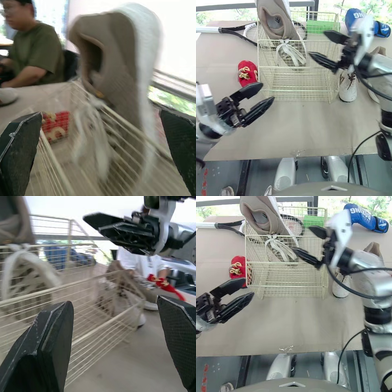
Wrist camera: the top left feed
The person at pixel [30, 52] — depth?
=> 0.893 m.
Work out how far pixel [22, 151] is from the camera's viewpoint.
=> 0.071 m.
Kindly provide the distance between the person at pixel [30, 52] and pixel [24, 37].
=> 0.107 m.
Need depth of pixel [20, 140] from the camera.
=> 0.070 m.
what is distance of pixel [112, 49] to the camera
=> 0.189 m.
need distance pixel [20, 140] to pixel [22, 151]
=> 0.005 m.
